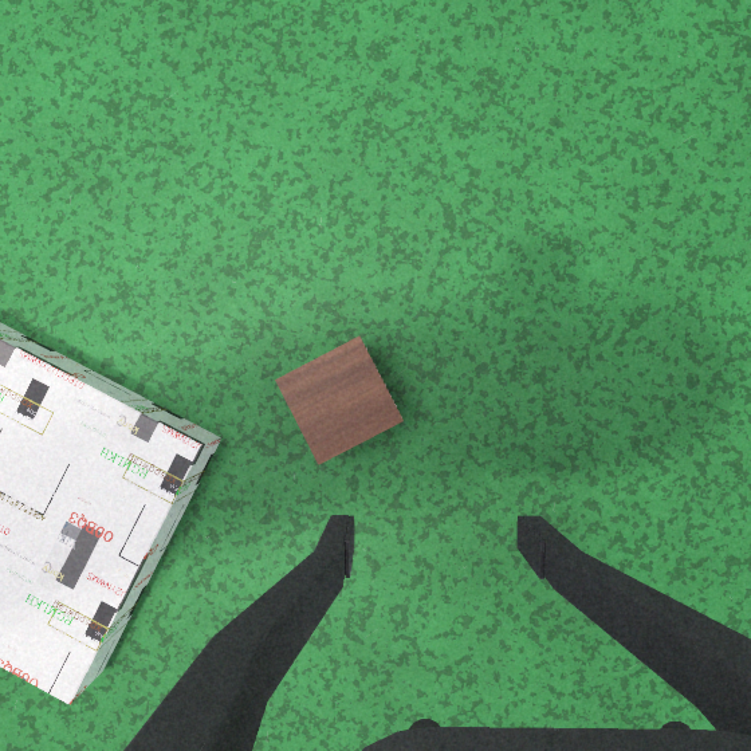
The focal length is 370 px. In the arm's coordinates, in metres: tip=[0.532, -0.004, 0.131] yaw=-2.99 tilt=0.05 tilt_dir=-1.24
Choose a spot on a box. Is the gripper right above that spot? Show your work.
Box: pixel (81, 510)
Spot straight below the gripper: (417, 478)
Gap right in the picture ≈ -0.201 m
Gap up in the picture ≈ -0.011 m
Picture right, in the arm's axes = (cos(yaw), sin(yaw)) = (cos(-2.99), sin(-2.99)) = (-0.989, -0.151)
Picture up, in the arm's axes = (-sin(yaw), cos(yaw)) = (0.151, -0.989)
Move = gap right × picture right + gap up × picture up = -0.201 × (-0.989, -0.151) + (-0.011) × (0.151, -0.989) = (0.197, 0.041) m
Goal = tip + move = (0.532, -0.004) + (0.197, 0.041) = (0.729, 0.037) m
Distance to move = √(0.197² + 0.041²) = 0.201 m
Lined up (within 0.02 m)? 0.201 ≥ 0.02, so no
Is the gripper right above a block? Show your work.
Block: pixel (339, 400)
Spot straight below the gripper: (417, 478)
Gap right in the picture ≈ -0.044 m
Gap up in the picture ≈ 0.054 m
Picture right, in the arm's axes = (cos(yaw), sin(yaw)) = (cos(-2.99), sin(-2.99)) = (-0.989, -0.151)
Picture up, in the arm's axes = (-sin(yaw), cos(yaw)) = (0.151, -0.989)
Move = gap right × picture right + gap up × picture up = -0.044 × (-0.989, -0.151) + 0.054 × (0.151, -0.989) = (0.052, -0.047) m
Goal = tip + move = (0.532, -0.004) + (0.052, -0.047) = (0.584, -0.051) m
Distance to move = √(0.052² + (-0.047)²) = 0.070 m
Lined up (within 0.02 m)? 0.070 ≥ 0.02, so no
